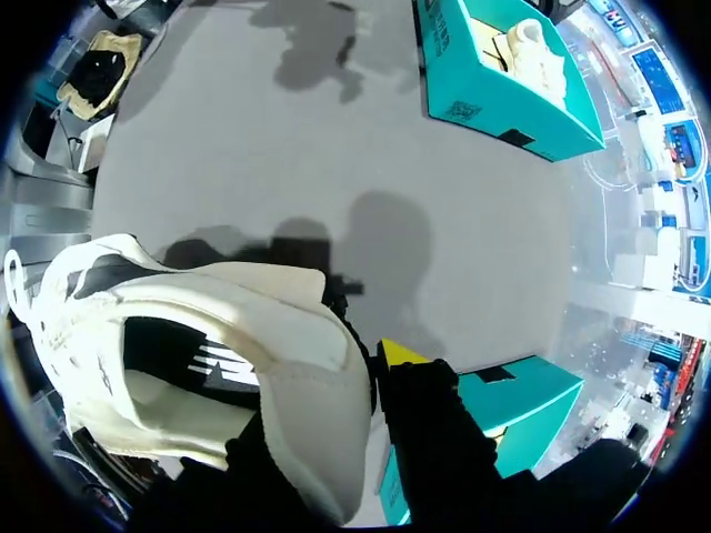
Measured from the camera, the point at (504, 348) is 33.6 cm away.
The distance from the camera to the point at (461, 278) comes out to 31.4 cm.
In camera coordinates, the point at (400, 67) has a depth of 28.0 cm.
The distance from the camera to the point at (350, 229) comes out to 28.9 cm.
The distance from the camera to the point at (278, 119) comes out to 26.5 cm.
